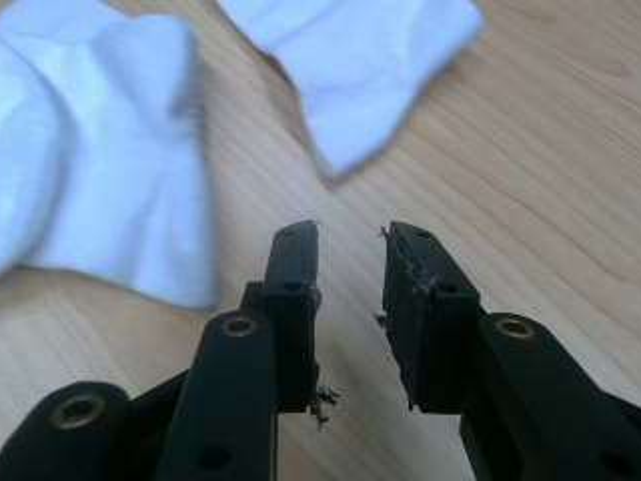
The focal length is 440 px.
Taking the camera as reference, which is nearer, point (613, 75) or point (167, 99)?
point (167, 99)

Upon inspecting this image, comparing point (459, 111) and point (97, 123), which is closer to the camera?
point (97, 123)

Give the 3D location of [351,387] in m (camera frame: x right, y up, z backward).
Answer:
(0.009, -0.043, -0.129)

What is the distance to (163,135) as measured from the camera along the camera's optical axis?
152 mm

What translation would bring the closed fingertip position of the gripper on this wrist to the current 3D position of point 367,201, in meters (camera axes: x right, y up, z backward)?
(0.011, 0.020, -0.043)

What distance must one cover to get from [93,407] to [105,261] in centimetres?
8.3

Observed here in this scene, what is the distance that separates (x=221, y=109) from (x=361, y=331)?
0.318 ft

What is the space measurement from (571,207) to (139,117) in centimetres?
16.3

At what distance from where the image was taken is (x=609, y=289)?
0.505 feet

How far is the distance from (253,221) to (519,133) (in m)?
0.11

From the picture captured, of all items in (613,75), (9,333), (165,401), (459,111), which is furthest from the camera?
(613,75)

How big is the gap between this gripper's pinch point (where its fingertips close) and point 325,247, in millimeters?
34

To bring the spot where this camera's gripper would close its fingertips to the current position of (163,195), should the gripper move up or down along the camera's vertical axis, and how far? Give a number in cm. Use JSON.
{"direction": "up", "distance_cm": 2.1}

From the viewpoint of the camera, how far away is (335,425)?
12.4 centimetres

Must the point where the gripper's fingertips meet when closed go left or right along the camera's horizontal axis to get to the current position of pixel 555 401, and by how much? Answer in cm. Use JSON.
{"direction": "right", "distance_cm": 2.4}

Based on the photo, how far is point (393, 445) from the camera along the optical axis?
0.406ft

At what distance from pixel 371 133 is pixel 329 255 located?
0.172 feet

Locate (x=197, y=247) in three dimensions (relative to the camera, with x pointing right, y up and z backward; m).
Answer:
(-0.039, -0.002, -0.138)

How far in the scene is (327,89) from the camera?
6.77 inches

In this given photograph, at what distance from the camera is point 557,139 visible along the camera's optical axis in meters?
0.18

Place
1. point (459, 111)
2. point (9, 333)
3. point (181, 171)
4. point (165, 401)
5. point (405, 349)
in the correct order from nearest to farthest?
1. point (165, 401)
2. point (405, 349)
3. point (9, 333)
4. point (181, 171)
5. point (459, 111)

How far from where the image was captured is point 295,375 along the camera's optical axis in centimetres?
7.8

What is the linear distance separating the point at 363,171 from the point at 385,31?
0.237ft

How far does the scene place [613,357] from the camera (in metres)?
0.14

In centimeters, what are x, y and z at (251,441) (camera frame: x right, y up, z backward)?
(-0.8, -2.3, -5.0)

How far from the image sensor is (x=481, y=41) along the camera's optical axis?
19.8cm
